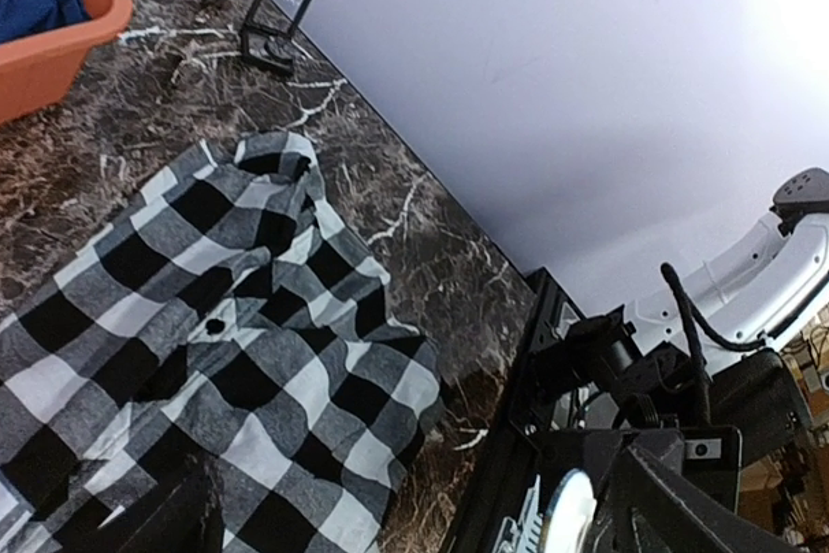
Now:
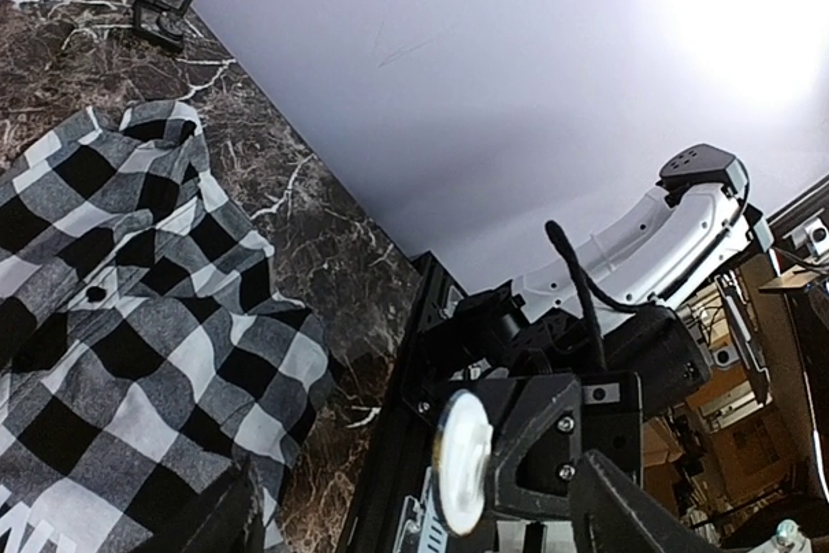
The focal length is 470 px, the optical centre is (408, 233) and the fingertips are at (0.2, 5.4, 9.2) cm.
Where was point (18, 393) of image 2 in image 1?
[139, 421]
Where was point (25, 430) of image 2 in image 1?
[144, 455]
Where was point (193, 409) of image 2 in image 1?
[306, 437]
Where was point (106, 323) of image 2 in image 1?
[224, 355]
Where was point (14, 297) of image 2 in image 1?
[137, 338]
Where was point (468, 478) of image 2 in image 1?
[569, 548]
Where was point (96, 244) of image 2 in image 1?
[215, 285]
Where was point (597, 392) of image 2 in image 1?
[699, 447]
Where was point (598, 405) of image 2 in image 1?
[699, 461]
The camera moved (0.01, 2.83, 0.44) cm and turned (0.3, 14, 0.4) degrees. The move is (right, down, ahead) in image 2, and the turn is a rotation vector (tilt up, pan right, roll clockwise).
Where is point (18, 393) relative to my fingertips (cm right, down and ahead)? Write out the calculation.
Match in image 1: (139, 421)
Lens distortion: too large to triangulate
Estimated depth: about 18.6 cm
Right of the camera: about -21.5 cm
Down from the camera: about 8.8 cm
From the fingertips = (right, down, depth) - fingertips = (-21.5, 8.8, 18.6) - (0.2, 5.4, 9.2) = (-21.7, 3.4, 9.4) cm
If I closed now, would that point be between the fingertips? no
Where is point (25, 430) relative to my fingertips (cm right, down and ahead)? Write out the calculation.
Match in image 1: (144, 455)
Lens distortion: too large to triangulate
Estimated depth: about 17.9 cm
Right of the camera: about -20.7 cm
Down from the camera: about 10.6 cm
From the fingertips = (right, down, depth) - fingertips = (-20.7, 10.6, 17.9) - (0.2, 5.4, 9.2) = (-20.9, 5.2, 8.7) cm
If I closed now, would that point be between the fingertips? no
